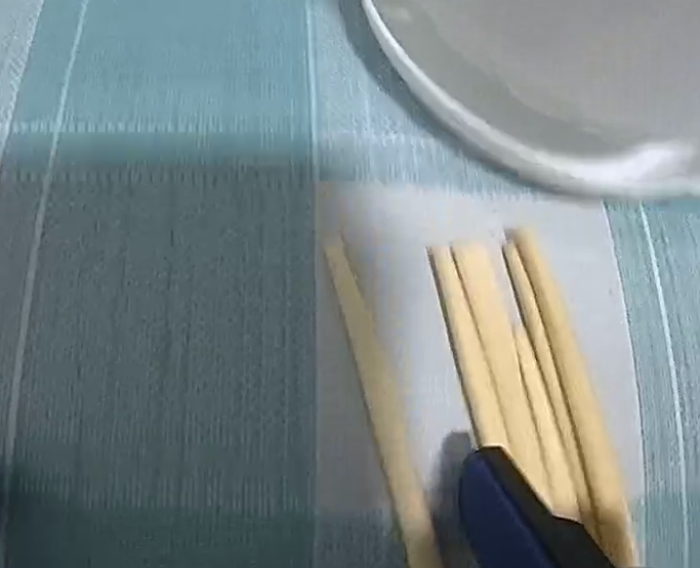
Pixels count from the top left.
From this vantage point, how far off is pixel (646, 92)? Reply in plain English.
Roughly 113 mm.
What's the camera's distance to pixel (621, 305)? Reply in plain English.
Estimated at 143 mm.
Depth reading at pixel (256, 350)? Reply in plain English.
I'd say 123 mm.
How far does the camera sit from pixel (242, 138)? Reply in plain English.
The camera is 140 mm from pixel (242, 138).
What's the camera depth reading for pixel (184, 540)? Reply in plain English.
Depth: 107 mm.
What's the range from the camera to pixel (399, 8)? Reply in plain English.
About 134 mm from the camera.
